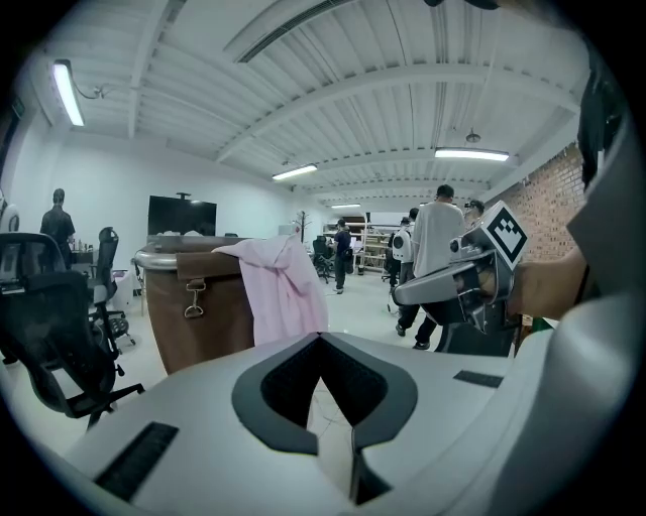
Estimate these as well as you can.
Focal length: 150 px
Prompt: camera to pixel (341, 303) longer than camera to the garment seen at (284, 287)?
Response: Yes

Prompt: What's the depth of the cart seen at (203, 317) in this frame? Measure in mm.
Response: 211 mm

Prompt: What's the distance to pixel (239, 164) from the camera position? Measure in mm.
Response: 3131 mm

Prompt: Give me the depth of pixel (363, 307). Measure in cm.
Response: 250.5 cm

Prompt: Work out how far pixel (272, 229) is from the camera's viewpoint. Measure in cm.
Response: 436.9 cm

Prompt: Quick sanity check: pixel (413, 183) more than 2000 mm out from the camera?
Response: Yes

